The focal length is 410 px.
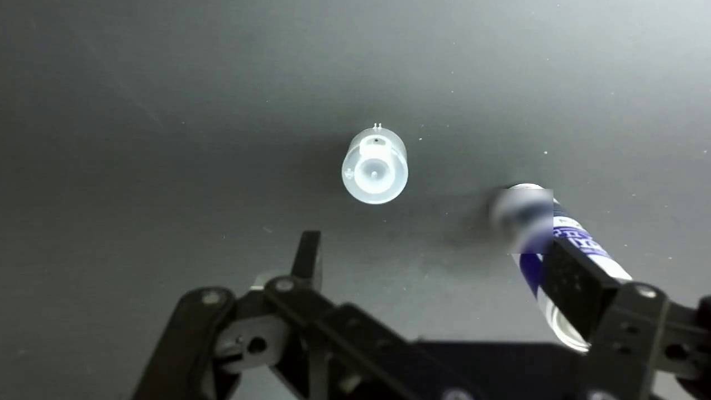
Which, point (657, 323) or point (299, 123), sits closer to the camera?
point (657, 323)

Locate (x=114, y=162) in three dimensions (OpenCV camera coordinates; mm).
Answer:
(-257, -40, 439)

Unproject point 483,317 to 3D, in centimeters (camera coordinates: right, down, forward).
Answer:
(15.1, 13.9, 48.3)

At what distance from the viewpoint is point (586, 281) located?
12.9 centimetres

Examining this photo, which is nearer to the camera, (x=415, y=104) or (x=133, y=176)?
(x=415, y=104)

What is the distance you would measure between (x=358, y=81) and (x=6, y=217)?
0.438 m

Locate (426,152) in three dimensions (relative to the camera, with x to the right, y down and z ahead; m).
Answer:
(0.071, -0.047, 0.408)

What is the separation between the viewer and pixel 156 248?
0.478 metres

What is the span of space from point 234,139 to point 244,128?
0.054ft

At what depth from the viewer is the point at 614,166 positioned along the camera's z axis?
399mm

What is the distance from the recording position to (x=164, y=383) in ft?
0.262

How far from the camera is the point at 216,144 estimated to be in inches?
16.61

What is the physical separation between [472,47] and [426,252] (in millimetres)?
214

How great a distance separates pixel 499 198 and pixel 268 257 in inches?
10.32

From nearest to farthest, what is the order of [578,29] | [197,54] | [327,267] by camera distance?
[578,29], [197,54], [327,267]

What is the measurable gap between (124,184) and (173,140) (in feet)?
0.267

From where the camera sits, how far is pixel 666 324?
109mm

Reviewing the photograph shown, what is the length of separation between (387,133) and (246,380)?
388 millimetres

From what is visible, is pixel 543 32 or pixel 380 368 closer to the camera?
pixel 380 368

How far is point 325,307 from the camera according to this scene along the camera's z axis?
0.332 ft

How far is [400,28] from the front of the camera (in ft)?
1.201

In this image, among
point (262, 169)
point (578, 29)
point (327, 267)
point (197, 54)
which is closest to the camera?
point (578, 29)

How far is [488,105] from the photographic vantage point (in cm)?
38.6
